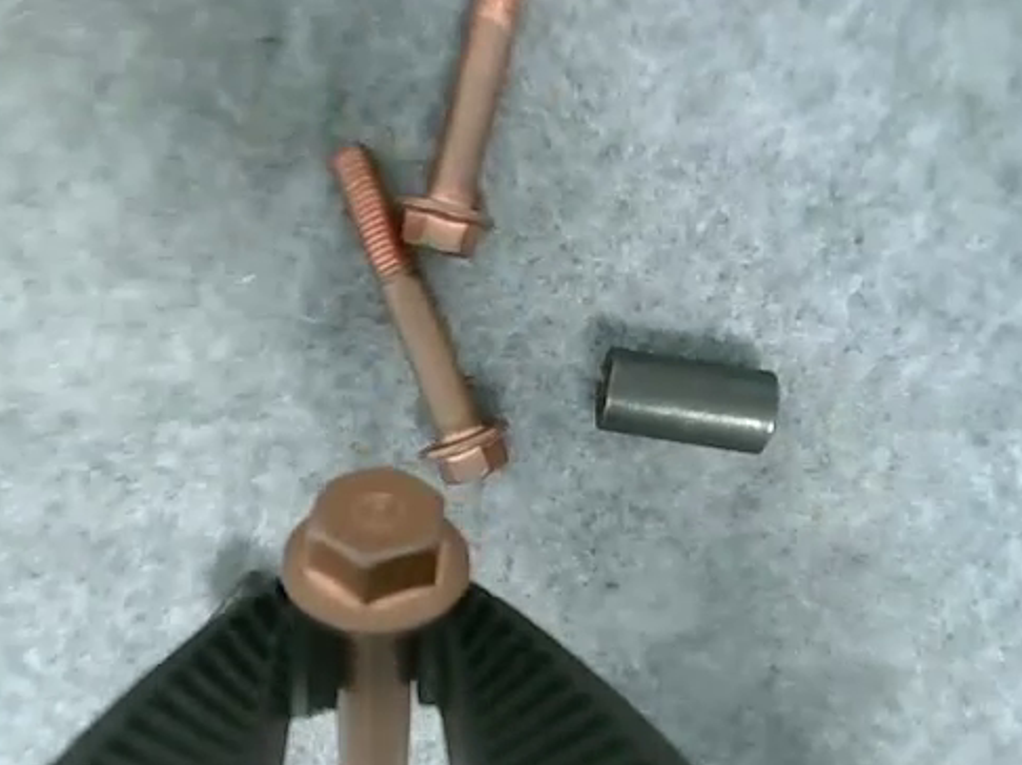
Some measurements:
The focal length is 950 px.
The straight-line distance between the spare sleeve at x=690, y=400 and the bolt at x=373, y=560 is 9.1 cm.
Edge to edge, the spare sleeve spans 1.6 cm.
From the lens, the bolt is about 11.0 cm away.
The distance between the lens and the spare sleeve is 17.8 cm.
